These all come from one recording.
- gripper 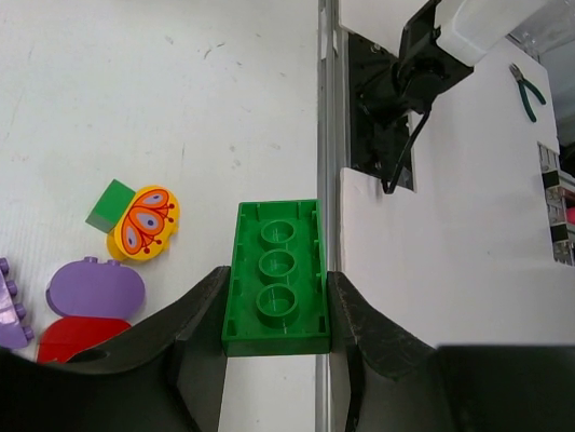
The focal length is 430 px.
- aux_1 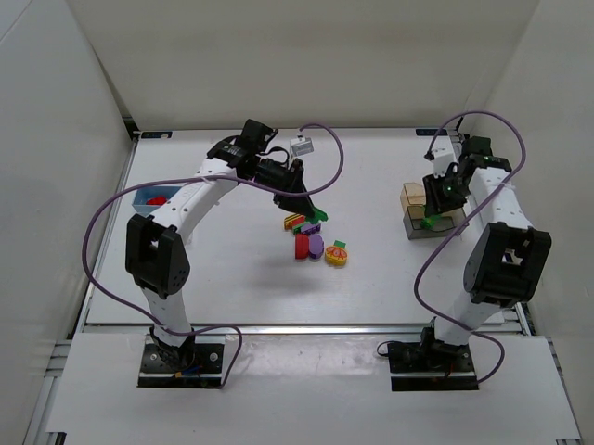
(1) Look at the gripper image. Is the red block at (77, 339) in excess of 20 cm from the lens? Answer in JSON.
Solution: {"result": true}
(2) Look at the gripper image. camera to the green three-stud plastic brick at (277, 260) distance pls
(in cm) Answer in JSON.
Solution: {"result_cm": 15.0}
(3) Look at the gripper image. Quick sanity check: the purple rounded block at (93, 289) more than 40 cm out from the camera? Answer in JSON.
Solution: {"result": false}
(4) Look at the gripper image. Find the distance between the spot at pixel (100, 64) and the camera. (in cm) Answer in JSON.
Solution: {"result_cm": 37.5}
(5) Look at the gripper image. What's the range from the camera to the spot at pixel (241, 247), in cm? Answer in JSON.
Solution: {"result_cm": 15.4}
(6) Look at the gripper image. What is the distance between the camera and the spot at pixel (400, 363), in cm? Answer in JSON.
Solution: {"result_cm": 6.9}
